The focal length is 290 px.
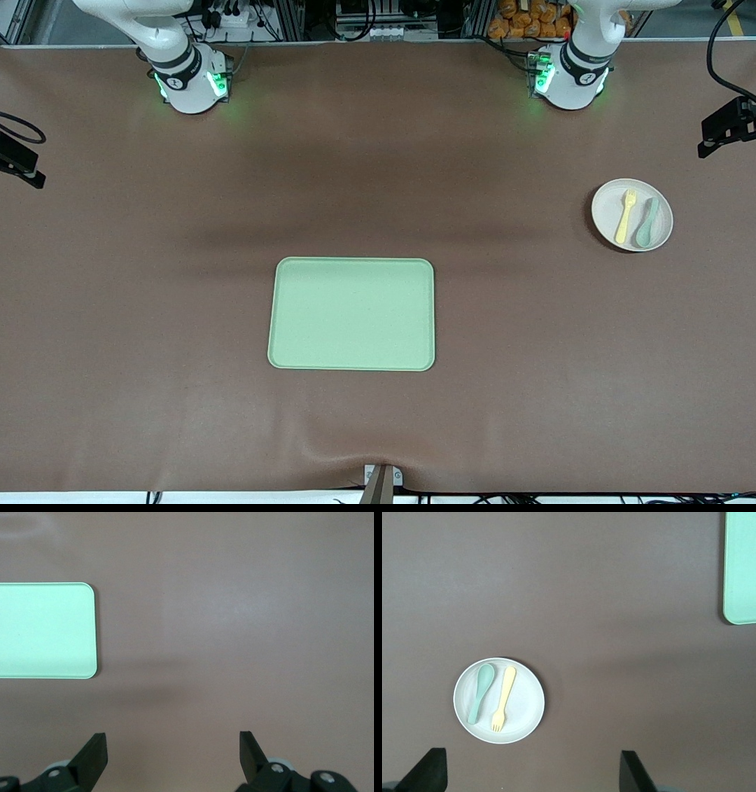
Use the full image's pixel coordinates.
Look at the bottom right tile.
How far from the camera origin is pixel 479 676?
2.069 feet

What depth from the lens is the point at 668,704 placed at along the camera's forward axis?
67.5 cm

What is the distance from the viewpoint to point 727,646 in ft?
2.156

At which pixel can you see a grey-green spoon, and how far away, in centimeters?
(479,693), 63.6 centimeters

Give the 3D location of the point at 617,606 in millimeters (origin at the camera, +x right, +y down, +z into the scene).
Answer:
(101, -95, 628)

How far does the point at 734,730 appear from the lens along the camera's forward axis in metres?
0.695

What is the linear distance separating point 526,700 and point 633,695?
0.793 feet

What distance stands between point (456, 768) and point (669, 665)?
549 mm

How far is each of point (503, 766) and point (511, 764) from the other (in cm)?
2.1

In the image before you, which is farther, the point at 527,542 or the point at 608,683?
the point at 608,683

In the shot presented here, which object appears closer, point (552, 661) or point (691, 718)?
point (552, 661)

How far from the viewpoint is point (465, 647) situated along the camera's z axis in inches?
24.68

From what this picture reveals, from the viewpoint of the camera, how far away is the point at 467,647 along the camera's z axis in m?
0.627

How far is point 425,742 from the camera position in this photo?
0.662m

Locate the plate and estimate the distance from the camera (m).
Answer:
(498, 700), 0.649 m

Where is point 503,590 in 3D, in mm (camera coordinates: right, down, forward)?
(-139, -129, 608)

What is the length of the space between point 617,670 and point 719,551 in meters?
0.320

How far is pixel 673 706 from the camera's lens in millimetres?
677

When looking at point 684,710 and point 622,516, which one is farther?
point 684,710
